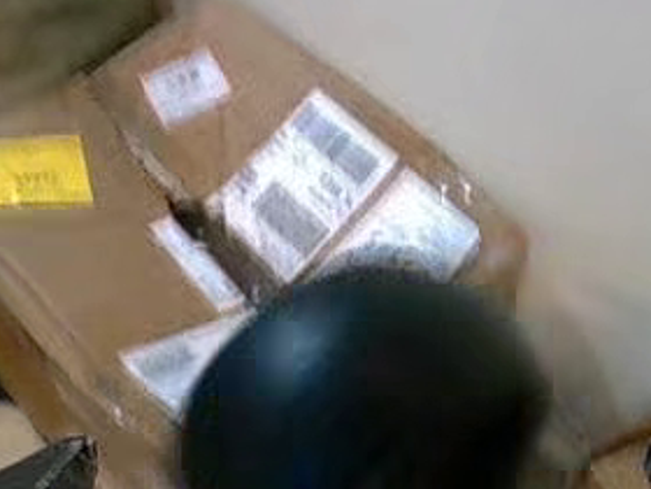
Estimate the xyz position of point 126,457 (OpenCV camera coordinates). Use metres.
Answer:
(-0.144, 0.154, 0.664)

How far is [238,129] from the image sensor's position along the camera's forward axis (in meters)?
0.77

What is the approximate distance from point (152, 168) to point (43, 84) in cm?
13.4

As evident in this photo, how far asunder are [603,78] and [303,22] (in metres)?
0.29

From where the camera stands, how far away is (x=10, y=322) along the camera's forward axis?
2.247 feet

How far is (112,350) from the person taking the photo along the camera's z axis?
631 mm

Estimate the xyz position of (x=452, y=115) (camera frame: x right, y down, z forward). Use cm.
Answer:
(9.0, -9.1, 69.3)

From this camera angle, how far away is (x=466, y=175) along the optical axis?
71.1cm

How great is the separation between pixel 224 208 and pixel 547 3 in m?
0.30

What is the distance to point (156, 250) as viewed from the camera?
0.71m

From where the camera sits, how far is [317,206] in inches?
29.12

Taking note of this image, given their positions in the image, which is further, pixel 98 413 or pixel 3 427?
pixel 3 427

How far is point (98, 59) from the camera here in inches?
33.29

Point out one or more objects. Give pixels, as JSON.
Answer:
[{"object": "rounded black grip", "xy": [352, 476]}]

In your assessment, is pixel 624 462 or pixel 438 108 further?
pixel 438 108

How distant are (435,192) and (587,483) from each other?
0.913 feet

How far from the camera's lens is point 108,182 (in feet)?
2.40

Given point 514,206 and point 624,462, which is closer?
point 624,462
